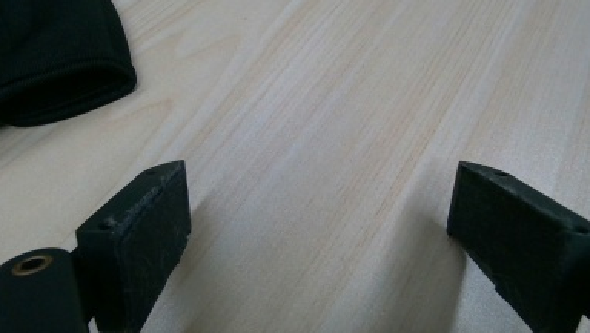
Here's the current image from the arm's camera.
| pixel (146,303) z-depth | 0.07m |
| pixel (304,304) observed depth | 0.10m |
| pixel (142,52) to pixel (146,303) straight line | 0.11m |
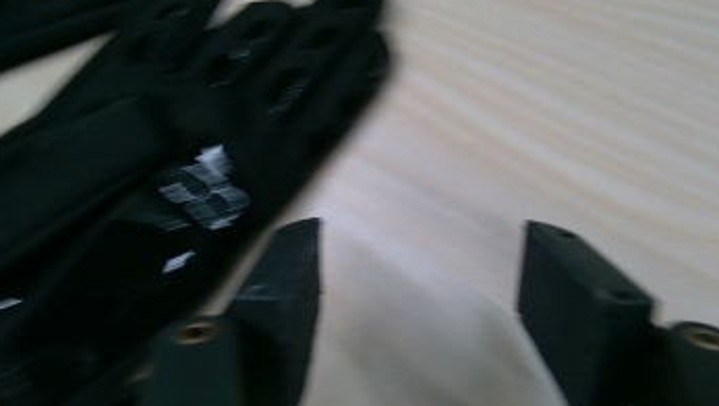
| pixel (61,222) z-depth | 0.13m |
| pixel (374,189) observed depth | 0.14m |
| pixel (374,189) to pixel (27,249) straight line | 0.10m |
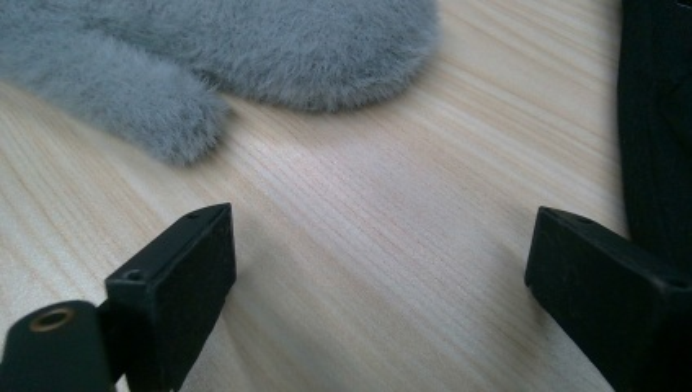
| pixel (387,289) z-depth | 0.10m |
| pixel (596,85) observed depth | 0.14m |
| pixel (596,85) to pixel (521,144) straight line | 0.05m |
